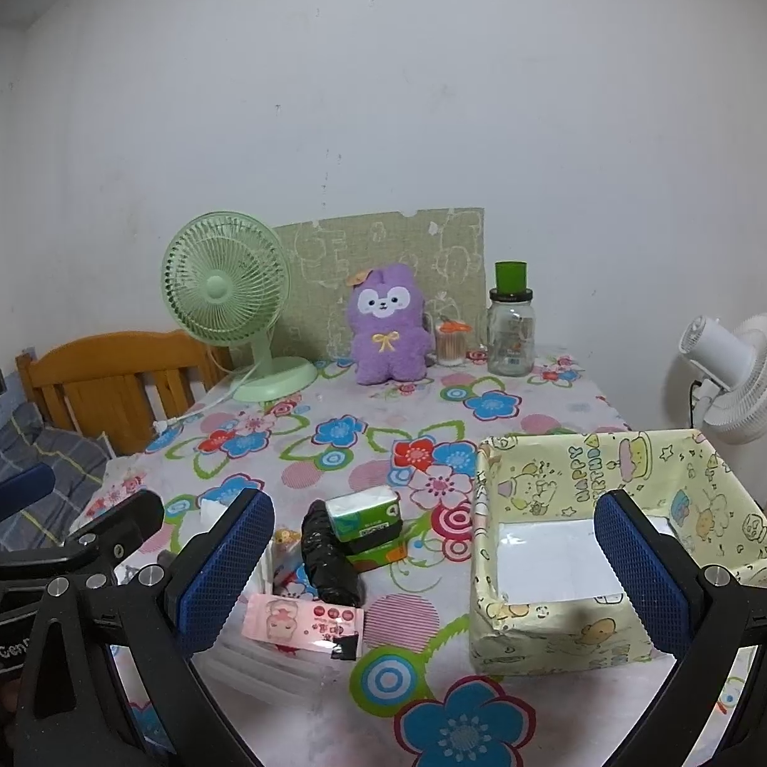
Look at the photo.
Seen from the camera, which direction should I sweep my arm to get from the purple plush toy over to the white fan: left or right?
right
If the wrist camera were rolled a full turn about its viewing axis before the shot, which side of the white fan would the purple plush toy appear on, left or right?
left
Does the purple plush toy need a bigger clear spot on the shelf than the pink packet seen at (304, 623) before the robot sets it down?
yes
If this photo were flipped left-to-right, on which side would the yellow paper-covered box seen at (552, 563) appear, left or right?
left
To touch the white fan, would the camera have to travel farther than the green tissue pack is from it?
yes
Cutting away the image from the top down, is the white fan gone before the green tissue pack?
yes
